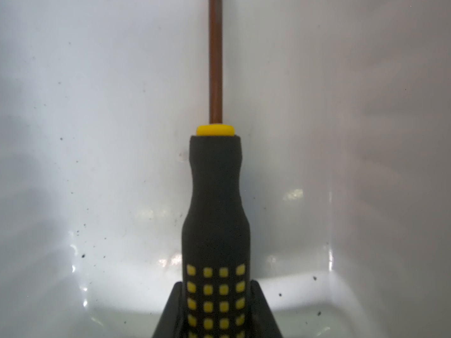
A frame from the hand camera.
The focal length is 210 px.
Operator: If we only count the gripper's forward direction, how far is the white bin at pixel (40,134) from the fingertips?
Robot: About 3.5 centimetres along the axis.
Operator: From the wrist camera view, how far is the screwdriver at pixel (217,201) from the fingertips?
Robot: Distance is 4.5 centimetres.
Operator: aim check on the white bin at pixel (40,134), tolerance 4.4 centimetres
Robot: No
